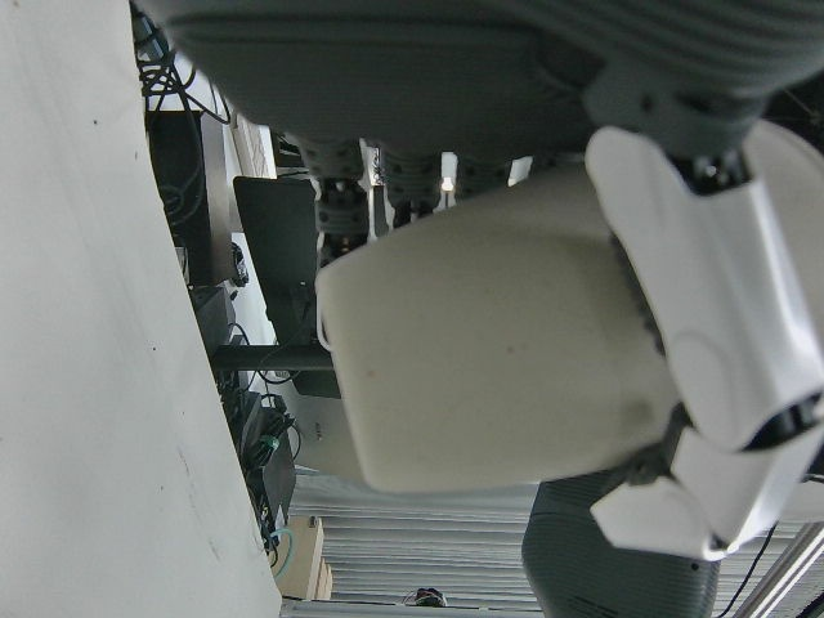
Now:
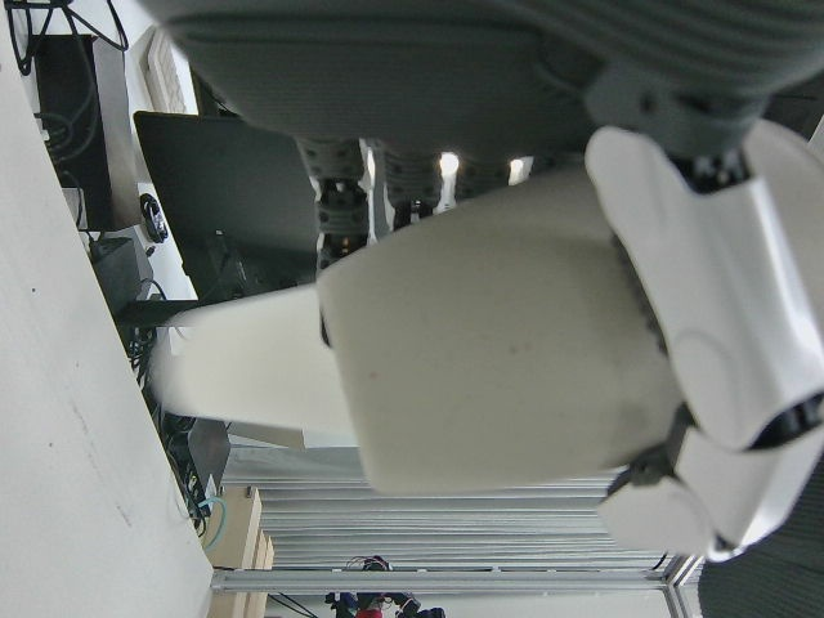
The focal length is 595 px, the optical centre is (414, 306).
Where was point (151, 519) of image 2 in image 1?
[234, 552]
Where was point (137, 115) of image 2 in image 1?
[235, 180]
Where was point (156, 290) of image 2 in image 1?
[238, 332]
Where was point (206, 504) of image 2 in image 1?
[276, 534]
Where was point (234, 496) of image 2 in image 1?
[300, 525]
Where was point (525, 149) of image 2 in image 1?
on the gripper
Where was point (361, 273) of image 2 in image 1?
moved
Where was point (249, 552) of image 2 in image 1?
[312, 582]
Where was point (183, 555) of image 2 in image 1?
[258, 586]
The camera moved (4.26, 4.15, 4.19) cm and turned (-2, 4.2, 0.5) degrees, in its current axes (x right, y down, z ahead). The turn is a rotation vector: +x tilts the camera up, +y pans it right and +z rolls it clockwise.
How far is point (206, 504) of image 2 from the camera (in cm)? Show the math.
In image 1: (276, 534)
Lens distortion: small
Corrected for the turn = (276, 534) rotated by (2, -4.2, -0.5) degrees = (233, 516)
Parallax in x = 233 - 206 = 27 px
Pixels from centre = 233 - 414 = -181 px
Depth = (focal length × move right - pixels from centre × move ahead) / parallax = (595 × 4.26 - (-181) × 4.19) / 27 = (2534.7 - (-758.39)) / 27 = 3293.09 / 27 = 122.0 cm
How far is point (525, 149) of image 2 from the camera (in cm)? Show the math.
In image 1: it moves with the camera, so can't triangulate
Depth ≈ 9.8 cm
